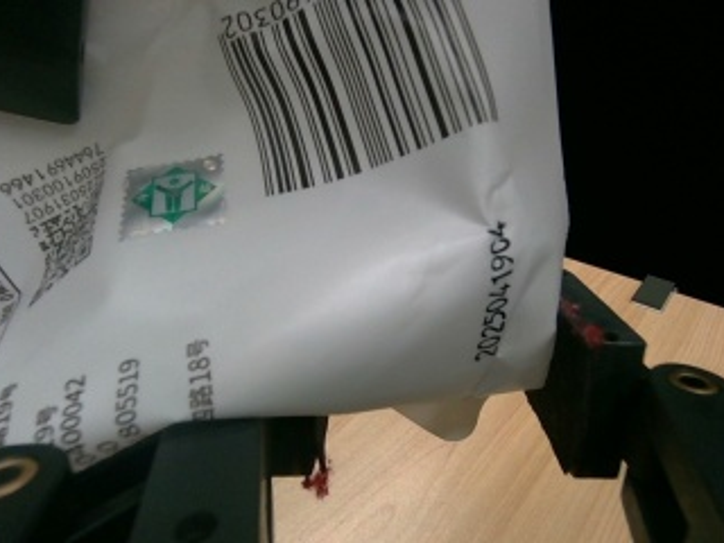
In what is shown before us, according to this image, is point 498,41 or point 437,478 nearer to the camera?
point 498,41

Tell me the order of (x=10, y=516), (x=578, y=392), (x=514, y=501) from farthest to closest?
1. (x=514, y=501)
2. (x=578, y=392)
3. (x=10, y=516)

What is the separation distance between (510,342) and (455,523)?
0.175 metres

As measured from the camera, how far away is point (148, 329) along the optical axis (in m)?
0.063

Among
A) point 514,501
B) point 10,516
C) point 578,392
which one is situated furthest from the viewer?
point 514,501

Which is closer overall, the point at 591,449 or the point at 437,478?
the point at 591,449

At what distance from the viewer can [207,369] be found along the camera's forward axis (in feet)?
0.199

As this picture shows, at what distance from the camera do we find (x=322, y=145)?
6.8 cm

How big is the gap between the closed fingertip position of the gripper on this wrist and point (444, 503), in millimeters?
142

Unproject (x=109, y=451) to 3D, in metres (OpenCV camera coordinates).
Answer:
(-0.031, 0.022, 0.062)

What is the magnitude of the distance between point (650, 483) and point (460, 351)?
33 mm

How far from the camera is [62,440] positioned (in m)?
0.062

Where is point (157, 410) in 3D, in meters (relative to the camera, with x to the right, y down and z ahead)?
(-0.025, 0.017, 0.061)

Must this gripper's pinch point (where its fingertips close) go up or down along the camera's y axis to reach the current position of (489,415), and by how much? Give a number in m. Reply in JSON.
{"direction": "down", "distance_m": 0.069}

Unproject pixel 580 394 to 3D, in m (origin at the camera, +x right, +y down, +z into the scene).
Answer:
(0.032, 0.018, 0.070)

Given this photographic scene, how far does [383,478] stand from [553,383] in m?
0.171

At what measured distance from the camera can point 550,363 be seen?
76mm

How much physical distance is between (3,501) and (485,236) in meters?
0.058

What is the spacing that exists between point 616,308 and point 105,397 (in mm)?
354

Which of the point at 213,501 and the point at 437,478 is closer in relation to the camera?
the point at 213,501

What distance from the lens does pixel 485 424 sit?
10.02 inches

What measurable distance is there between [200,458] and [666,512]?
0.059 m

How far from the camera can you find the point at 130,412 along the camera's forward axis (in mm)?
61

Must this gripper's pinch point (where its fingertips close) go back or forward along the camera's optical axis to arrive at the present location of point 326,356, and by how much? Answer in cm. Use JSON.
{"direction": "back", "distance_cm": 5.4}

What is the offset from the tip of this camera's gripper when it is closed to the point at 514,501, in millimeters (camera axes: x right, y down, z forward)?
(55, 95, 103)

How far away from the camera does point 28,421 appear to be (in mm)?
63

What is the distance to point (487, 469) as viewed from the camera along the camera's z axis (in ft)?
0.756
